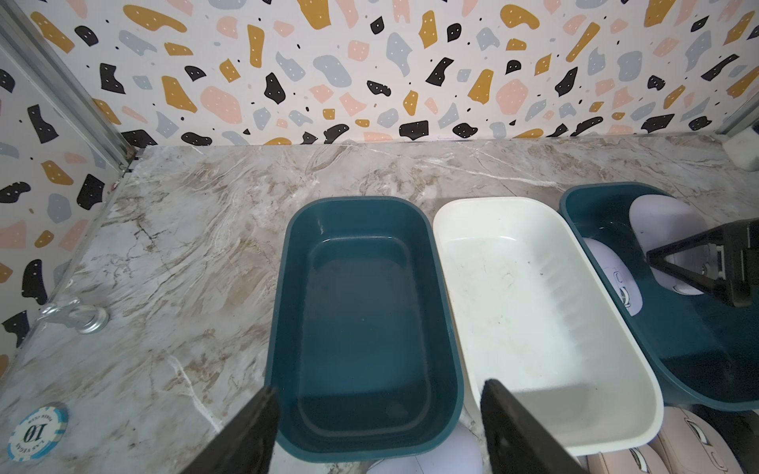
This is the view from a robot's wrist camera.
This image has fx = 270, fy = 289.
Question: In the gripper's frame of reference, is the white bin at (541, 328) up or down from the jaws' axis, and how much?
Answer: It's 0.132 metres down in the gripper's frame.

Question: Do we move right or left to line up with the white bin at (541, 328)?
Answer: Should be right.

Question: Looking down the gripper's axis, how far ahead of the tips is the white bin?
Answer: Approx. 0.174 metres.

